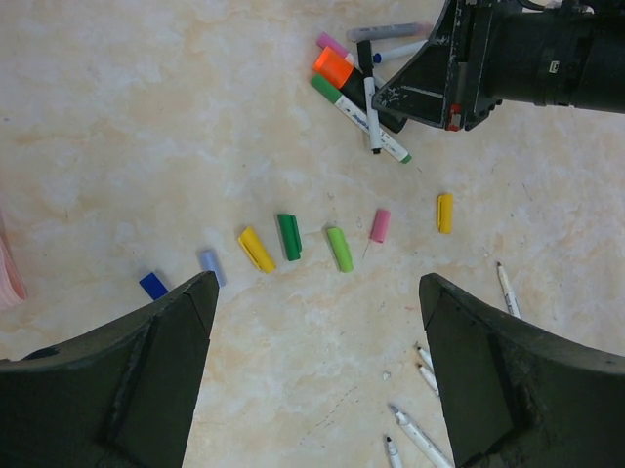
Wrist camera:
- Which is closer: point [422, 398], point [548, 36]?
A) point [548, 36] B) point [422, 398]
- A
- What's the range from the camera to point [373, 268]?
A) 14 inches B) 7 inches
- A
- Figure out the depth difference between point [520, 217] and the closer point [2, 258]
A) 7 inches B) 16 inches C) 4 inches
- A
- In three-dimensional space, how far apart are point [79, 120] and point [422, 398]?
A) 7 inches B) 15 inches
- B
- Camera-to-point [79, 120] range?
A) 3 inches B) 11 inches C) 5 inches
- B
